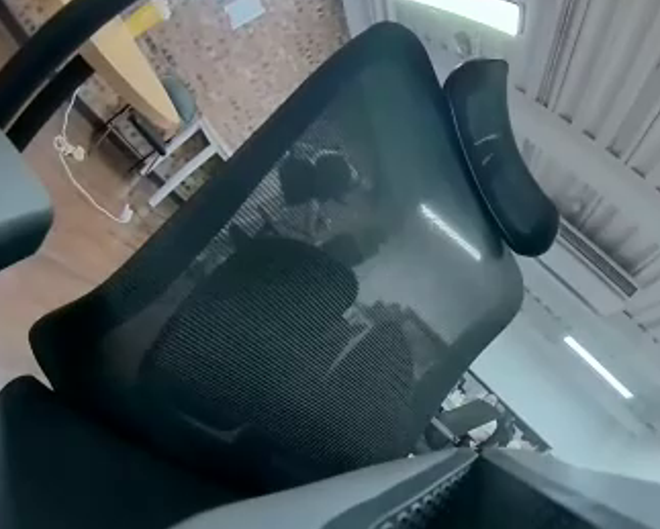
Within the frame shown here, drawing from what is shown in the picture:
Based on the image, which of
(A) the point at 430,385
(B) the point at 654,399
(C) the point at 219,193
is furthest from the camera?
(B) the point at 654,399

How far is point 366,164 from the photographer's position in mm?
331

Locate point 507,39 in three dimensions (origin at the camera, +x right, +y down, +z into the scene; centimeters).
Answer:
(116.4, -178.7, 181.6)

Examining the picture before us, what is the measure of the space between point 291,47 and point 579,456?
18.346ft

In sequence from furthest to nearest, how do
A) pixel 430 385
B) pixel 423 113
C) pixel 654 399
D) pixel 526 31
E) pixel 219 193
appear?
pixel 654 399 → pixel 526 31 → pixel 430 385 → pixel 423 113 → pixel 219 193

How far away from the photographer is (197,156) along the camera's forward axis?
2.709 meters

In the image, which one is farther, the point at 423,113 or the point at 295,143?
the point at 423,113

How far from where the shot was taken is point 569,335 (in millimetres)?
2772

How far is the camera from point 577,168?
1.675 metres

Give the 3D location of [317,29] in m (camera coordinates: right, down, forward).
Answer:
(-0.279, -2.150, 2.658)

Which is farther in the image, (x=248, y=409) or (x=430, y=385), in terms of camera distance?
(x=430, y=385)

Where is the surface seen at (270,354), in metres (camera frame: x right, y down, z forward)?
(-0.060, 0.085, 0.310)

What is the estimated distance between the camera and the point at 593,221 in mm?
2007

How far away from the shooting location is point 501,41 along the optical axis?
6.177 ft

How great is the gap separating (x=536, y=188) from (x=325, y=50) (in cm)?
309.6

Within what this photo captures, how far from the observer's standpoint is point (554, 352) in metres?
3.080

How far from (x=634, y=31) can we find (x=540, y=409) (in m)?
4.059

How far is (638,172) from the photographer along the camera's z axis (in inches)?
53.95

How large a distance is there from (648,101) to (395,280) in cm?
211.6

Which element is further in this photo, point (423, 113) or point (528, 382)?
point (528, 382)

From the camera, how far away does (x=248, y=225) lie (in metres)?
0.285

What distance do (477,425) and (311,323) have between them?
5.288 feet

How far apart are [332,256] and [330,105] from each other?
15.0cm
